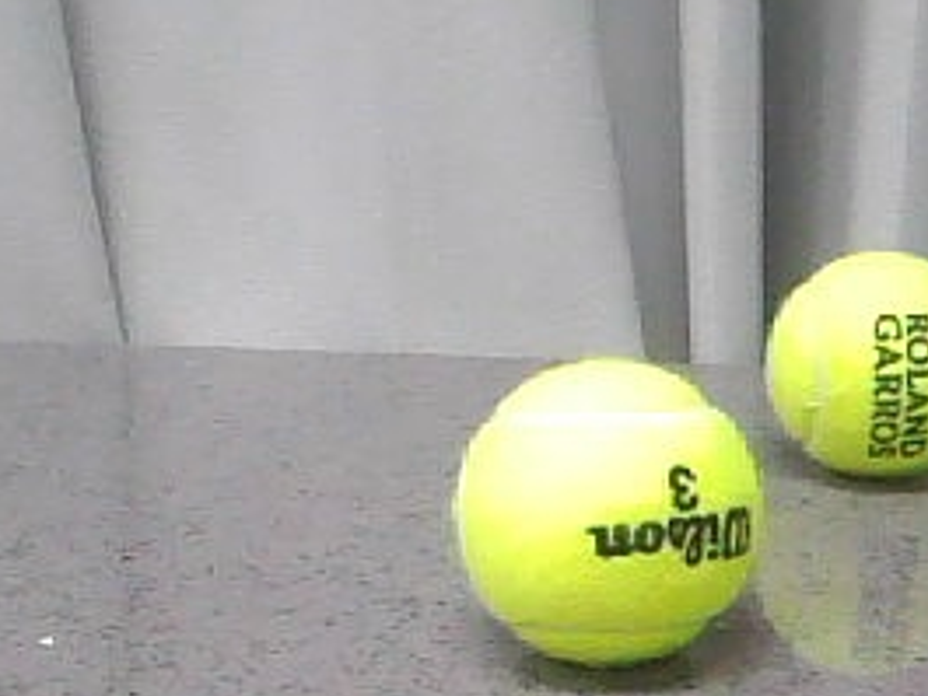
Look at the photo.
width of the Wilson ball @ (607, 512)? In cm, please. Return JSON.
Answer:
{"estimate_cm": 6.7}
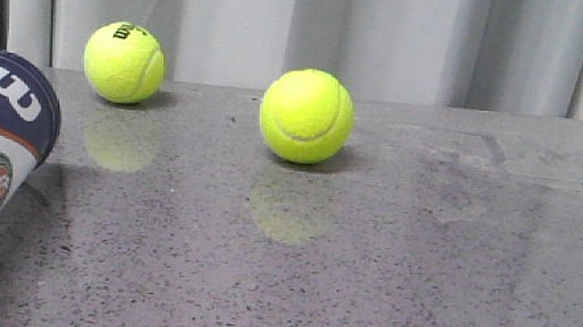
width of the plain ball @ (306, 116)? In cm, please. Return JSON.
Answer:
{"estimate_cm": 6.4}
